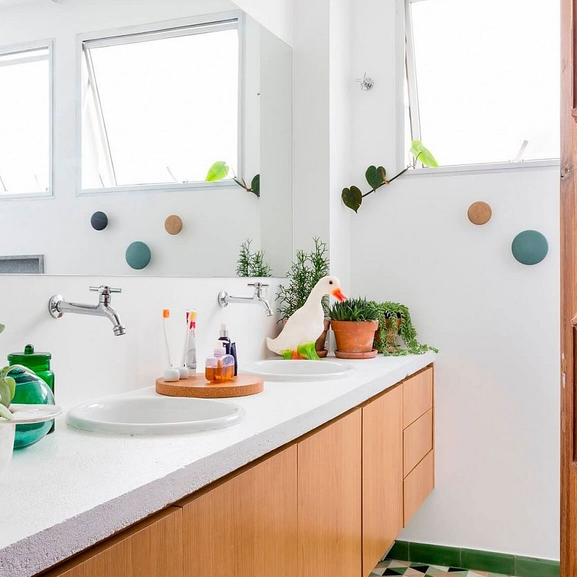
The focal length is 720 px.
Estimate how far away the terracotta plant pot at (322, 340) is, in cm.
304.1
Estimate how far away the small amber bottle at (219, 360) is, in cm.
196.9
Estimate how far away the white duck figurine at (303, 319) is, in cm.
270.5
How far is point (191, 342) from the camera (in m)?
2.12
